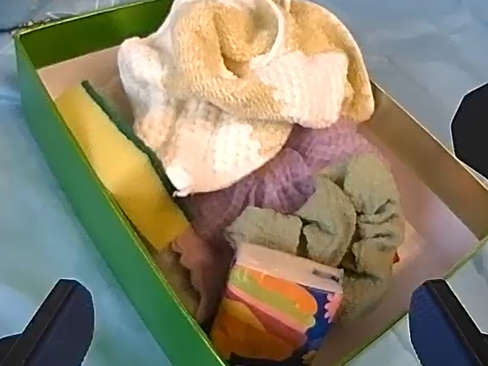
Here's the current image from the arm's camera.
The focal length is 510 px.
Would shoving the yellow sponge rightward bring it closer to the middle of the picture?
A. no
B. yes
Answer:
B
In standard image coordinates, is the x value of the yellow sponge less than half the image width?
A. no
B. yes
Answer:
B
